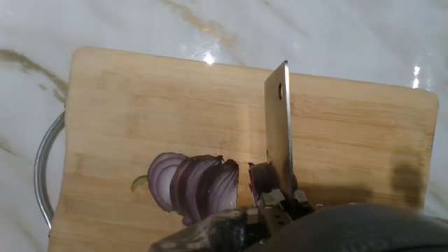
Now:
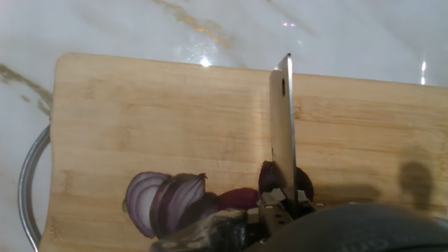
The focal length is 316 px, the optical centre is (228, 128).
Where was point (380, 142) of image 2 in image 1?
[364, 138]
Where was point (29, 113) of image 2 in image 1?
[46, 100]
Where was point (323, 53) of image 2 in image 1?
[317, 55]
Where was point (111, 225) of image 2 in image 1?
[118, 204]
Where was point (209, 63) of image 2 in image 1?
[212, 60]
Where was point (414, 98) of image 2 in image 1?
[397, 99]
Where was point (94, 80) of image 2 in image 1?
[106, 72]
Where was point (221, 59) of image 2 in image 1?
[222, 57]
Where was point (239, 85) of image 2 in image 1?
[238, 82]
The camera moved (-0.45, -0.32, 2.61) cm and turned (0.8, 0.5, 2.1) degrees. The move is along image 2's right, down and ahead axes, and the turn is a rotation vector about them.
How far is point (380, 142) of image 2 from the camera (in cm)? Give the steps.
Same point in image 1: (364, 138)
Lens distortion: small
Corrected for the turn = (364, 138) rotated by (-0.8, -0.5, -2.1) degrees = (361, 137)
Disparity in x = 361 − 380 = -19 px
Pixels from centre = 361 − 228 = 133 px
Depth = (focal length × move right − pixels from centre × move ahead) / disparity = (316 × (-0.45) − 133 × 2.61) / (-19) = (-142.2 − 347.13) / (-19) = -489.33 / (-19) = 25.8 cm
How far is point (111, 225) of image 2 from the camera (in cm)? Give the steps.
Same point in image 1: (118, 204)
Lens distortion: small
Corrected for the turn = (118, 204) rotated by (-0.8, -0.5, -2.1) degrees = (117, 213)
Disparity in y = 213 − 225 = -12 px
Pixels from centre = 213 − 128 = 85 px
Depth = (focal length × move down − pixels from centre × move ahead) / disparity = (316 × (-0.32) − 85 × 2.61) / (-12) = (-101.12 − 221.85) / (-12) = -322.97 / (-12) = 26.9 cm
